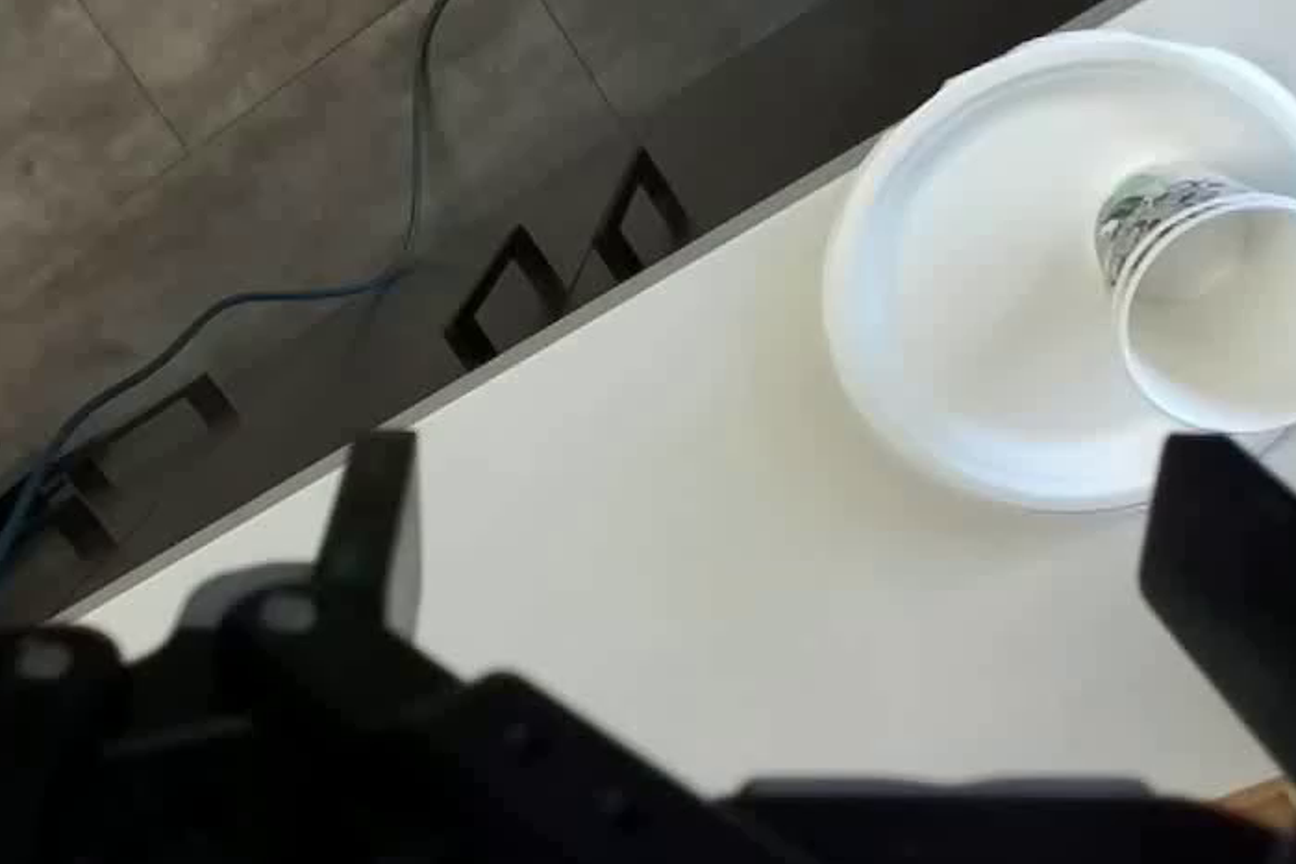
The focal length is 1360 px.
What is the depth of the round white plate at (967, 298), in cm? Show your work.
Actual size ~ 22.2 cm
Opposite edges: (902, 455), (1227, 54)
Size in the image = sqrt((1227 - 902)**2 + (455 - 54)**2) = 516 px
Depth = focal length * actual size / size in the image = 1360 * 22.2 / 516 = 58.5 cm
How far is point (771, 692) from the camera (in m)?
0.726
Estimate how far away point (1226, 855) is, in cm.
9.1
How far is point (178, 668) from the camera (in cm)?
11.6
